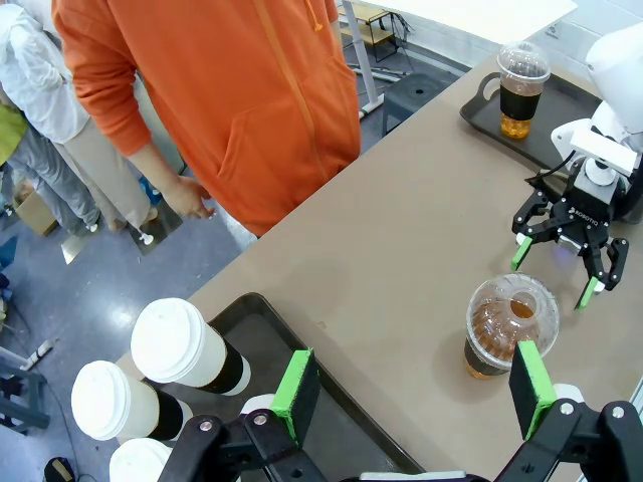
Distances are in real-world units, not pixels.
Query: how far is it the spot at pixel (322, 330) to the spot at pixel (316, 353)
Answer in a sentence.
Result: Going straight from the spot at pixel (322, 330) to the spot at pixel (316, 353) covers 3.3 cm.
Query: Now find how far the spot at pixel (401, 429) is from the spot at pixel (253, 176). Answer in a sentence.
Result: The vector from the spot at pixel (253, 176) to the spot at pixel (401, 429) has a length of 49.2 cm.
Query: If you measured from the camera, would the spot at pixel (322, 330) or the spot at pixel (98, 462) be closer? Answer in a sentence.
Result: Between the spot at pixel (322, 330) and the spot at pixel (98, 462), the one more in the foreground is the spot at pixel (322, 330).
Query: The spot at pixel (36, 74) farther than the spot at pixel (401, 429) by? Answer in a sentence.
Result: The camera's distance to the spot at pixel (36, 74) is greater than its distance to the spot at pixel (401, 429) by 58.4 cm.
